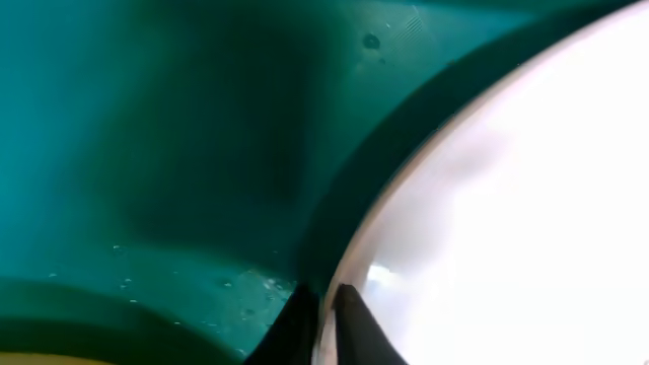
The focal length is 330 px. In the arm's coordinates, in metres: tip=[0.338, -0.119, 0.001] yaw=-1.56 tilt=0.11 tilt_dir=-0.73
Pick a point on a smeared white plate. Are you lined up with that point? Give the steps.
Smeared white plate: pixel (527, 204)
Spot straight below the gripper: (322, 292)
Offset right in the picture: about 0.059 m
Offset up in the picture: about 0.027 m
Picture right, in the arm's axes = (cos(yaw), sin(yaw)) = (cos(-1.56), sin(-1.56)) = (0.011, -1.000)
Picture up, in the arm's axes = (-sin(yaw), cos(yaw)) = (1.000, 0.011)
Move = offset right * picture right + offset up * picture up = 0.059 * (0.011, -1.000) + 0.027 * (1.000, 0.011) = (0.028, -0.059) m
New position = tip + move = (0.338, -0.119) + (0.028, -0.059) = (0.366, -0.178) m
Length of the move = sqrt(0.028^2 + (-0.059)^2) = 0.065 m
Lined up (within 0.02 m)? 0.065 >= 0.02, so no
